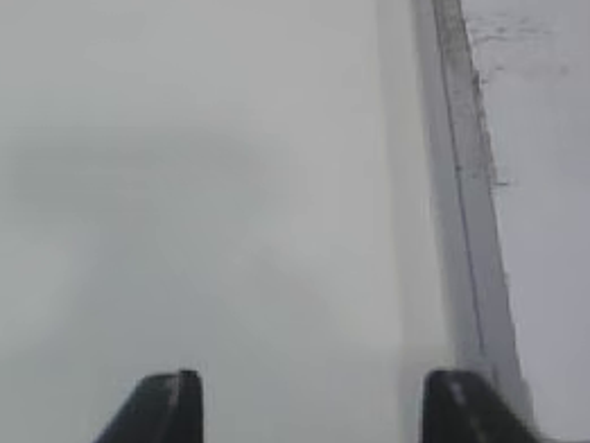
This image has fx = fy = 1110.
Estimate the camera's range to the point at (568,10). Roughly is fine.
43cm
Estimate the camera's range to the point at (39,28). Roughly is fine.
46cm
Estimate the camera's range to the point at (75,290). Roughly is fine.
38cm
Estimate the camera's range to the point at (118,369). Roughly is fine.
36cm
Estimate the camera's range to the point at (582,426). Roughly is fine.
33cm
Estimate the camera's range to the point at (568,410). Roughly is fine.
33cm
